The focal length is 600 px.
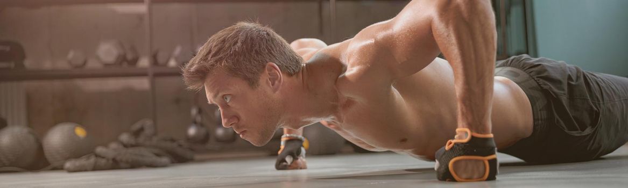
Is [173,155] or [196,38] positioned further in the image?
[196,38]

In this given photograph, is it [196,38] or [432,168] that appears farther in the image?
[196,38]

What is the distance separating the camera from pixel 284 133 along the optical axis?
2301mm

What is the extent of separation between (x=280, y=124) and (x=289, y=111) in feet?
0.14

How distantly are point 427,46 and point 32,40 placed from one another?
4.30m

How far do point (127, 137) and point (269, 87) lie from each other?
246 cm

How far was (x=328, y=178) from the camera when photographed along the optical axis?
1.77 meters

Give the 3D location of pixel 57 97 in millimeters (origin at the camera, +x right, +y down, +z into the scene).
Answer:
(-2075, 28, 4898)

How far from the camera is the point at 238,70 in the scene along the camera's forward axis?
1430 mm

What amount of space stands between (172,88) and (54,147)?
5.35 feet

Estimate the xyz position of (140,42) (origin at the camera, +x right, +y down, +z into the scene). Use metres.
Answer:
(-1.42, -0.43, 4.95)

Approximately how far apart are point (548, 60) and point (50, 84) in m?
4.07

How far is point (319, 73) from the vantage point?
1.54 m

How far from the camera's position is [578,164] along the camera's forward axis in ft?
6.35

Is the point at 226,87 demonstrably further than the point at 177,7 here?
No

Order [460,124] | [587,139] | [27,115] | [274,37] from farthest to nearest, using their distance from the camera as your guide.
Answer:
[27,115] → [587,139] → [274,37] → [460,124]

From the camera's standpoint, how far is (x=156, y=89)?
4.99 meters

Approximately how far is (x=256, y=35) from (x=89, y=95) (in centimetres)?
382

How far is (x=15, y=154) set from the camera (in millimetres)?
3348

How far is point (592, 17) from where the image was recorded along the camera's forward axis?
4395 mm

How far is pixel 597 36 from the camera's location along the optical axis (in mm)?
4387

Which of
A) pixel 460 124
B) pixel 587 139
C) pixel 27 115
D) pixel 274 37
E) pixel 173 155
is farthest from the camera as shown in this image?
pixel 27 115

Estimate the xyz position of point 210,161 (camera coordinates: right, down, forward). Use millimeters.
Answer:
(-655, 426, 3812)
